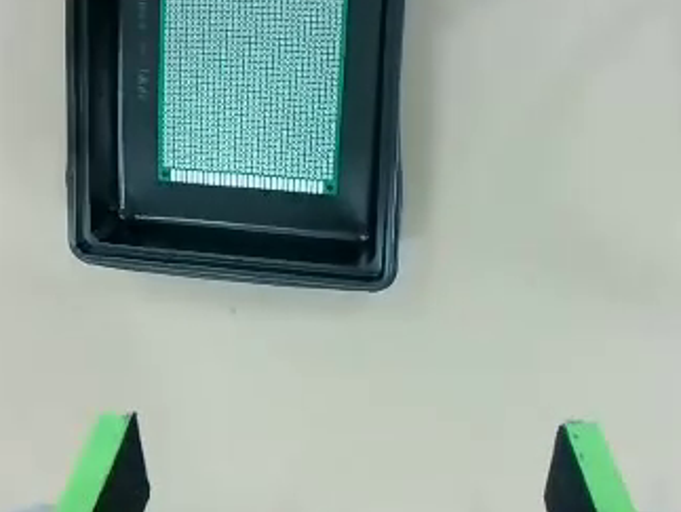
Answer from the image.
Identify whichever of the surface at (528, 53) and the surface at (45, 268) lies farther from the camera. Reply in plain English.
Of the pair the surface at (528, 53) and the surface at (45, 268), the one farther out is the surface at (45, 268).
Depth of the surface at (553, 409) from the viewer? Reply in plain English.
The distance from the camera to the surface at (553, 409) is 34.1 centimeters.
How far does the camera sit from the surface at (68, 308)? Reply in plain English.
In camera coordinates, the surface at (68, 308) has a depth of 35.9 centimeters.
